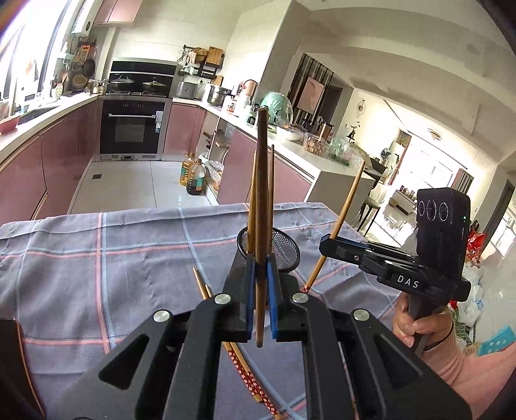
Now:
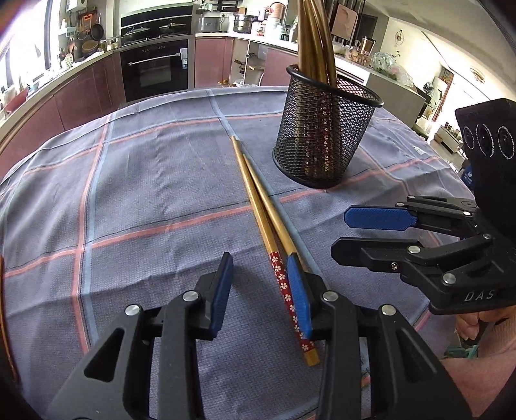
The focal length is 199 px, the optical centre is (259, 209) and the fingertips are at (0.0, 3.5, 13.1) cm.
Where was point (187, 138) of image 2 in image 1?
[166, 264]
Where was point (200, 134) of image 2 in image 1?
[175, 261]
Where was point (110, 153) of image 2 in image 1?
[109, 265]
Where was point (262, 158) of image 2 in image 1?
[219, 286]
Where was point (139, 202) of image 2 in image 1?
[142, 315]
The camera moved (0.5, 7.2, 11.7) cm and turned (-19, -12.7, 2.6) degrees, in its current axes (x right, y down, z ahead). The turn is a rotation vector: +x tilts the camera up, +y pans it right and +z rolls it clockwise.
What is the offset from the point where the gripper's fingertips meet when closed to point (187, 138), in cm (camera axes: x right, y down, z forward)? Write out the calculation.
Match in image 1: (166, 264)
Lens distortion: too large to triangulate
Depth: about 20.8 cm
Right of the camera: about -8.4 cm
Down from the camera: about -8.1 cm
Offset = (right, down, depth) - fingertips = (-8.4, -8.1, 20.8) - (0.0, 3.5, 13.1) = (-8.4, -11.6, 7.7) cm
Would closing now pinch that exact spot? no
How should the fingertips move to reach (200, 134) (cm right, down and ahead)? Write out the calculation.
Match in image 1: (175, 261)
Lens distortion: too large to triangulate
Depth: about 21.6 cm
Right of the camera: about -7.0 cm
Down from the camera: about -8.8 cm
Offset = (right, down, depth) - fingertips = (-7.0, -8.8, 21.6) - (0.0, 3.5, 13.1) = (-7.0, -12.3, 8.5) cm
Would closing now pinch that exact spot? no
